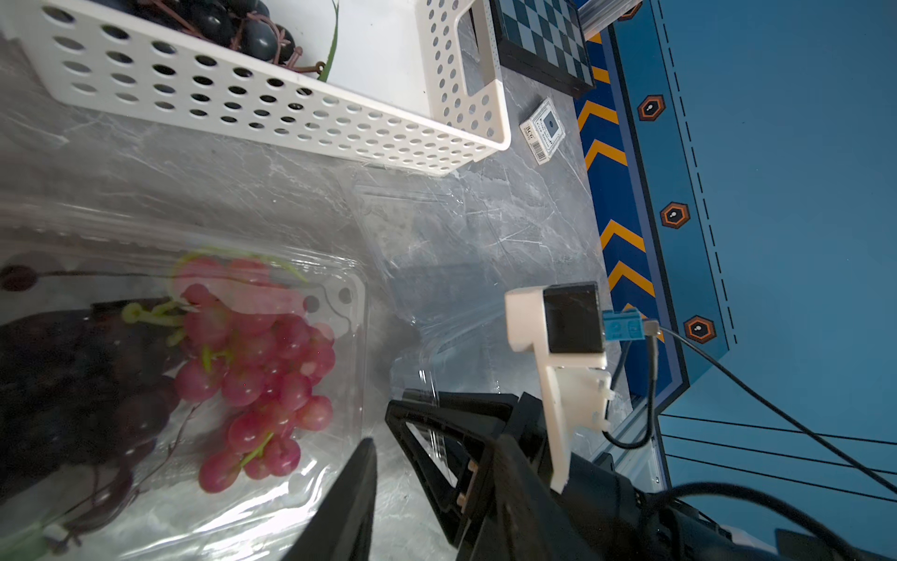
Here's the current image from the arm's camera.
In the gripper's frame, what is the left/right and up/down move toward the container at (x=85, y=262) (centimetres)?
The sideways and vertical offset from the gripper's axis to the container at (x=85, y=262) is 17.7 cm to the left and 2.3 cm up.
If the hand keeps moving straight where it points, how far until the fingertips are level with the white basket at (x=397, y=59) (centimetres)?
About 31.7 cm.
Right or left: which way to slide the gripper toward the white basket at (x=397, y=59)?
It's left for the white basket at (x=397, y=59).
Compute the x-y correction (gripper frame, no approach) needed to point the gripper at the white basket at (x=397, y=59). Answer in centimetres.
The gripper should go 4.2 cm to the left and 12.8 cm up.
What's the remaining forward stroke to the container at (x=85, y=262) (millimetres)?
81 mm or so.
